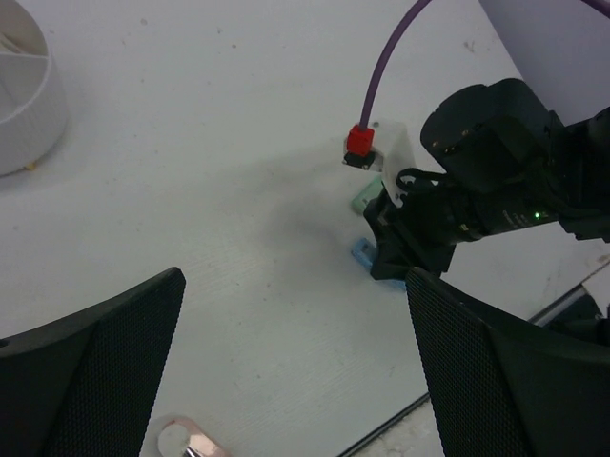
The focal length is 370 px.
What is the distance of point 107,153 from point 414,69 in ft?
1.518

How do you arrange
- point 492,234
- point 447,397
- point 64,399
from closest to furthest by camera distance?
1. point 64,399
2. point 447,397
3. point 492,234

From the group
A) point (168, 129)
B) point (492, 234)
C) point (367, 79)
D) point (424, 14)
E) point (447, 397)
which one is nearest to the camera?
point (447, 397)

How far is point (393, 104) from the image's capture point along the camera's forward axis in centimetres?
54.8

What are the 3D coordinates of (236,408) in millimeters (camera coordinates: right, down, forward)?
(-71, 171, 355)

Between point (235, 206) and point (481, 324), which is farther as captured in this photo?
point (235, 206)

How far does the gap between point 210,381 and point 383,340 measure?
0.648 feet

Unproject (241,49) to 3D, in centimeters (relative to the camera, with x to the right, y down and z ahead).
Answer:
(-9.0, -23.7, 48.0)

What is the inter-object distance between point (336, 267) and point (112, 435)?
351 mm

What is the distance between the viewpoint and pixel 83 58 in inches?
15.80

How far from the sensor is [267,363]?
37.8 cm

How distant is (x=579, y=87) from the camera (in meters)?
0.651

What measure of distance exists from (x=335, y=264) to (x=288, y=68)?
27.2 centimetres

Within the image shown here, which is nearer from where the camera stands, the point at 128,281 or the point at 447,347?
the point at 447,347

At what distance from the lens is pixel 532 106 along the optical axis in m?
0.230

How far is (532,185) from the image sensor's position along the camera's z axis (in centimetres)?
24.8

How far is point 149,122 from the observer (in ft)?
1.336

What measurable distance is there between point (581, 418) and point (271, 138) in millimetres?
431

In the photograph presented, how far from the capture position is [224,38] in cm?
47.5

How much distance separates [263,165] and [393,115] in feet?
0.729

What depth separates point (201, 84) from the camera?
0.444 metres

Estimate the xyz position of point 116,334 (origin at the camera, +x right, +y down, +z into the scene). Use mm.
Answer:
(-52, 28, 99)

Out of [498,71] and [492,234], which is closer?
[492,234]
